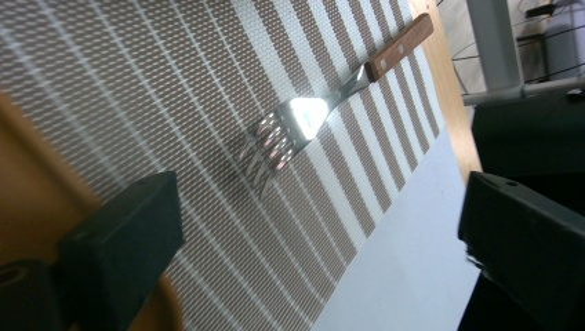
The camera's distance to the spot at x=253, y=126 is greater than its distance to the spot at x=491, y=244 by 0.048 metres.
Looking through the camera, the spot at x=396, y=113 is about 0.207 metres away.
The spot at x=362, y=195 sits 0.182 metres from the camera.
Comparing how far the spot at x=391, y=251 and the spot at x=113, y=82 are from the camera, the nearer is the spot at x=113, y=82.
From where the picture was taken, the spot at x=345, y=65 is about 0.172 metres away.
The spot at x=253, y=126 and the spot at x=113, y=82 sit about 0.054 metres from each other.
